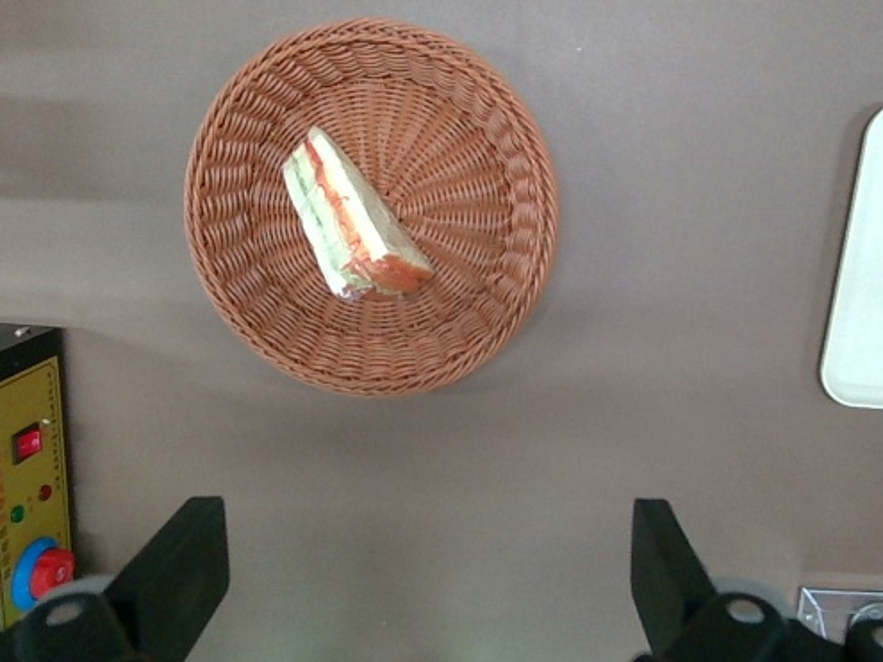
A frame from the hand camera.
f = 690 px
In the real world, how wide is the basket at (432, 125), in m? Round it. 0.29 m
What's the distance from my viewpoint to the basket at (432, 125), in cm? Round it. 56 cm
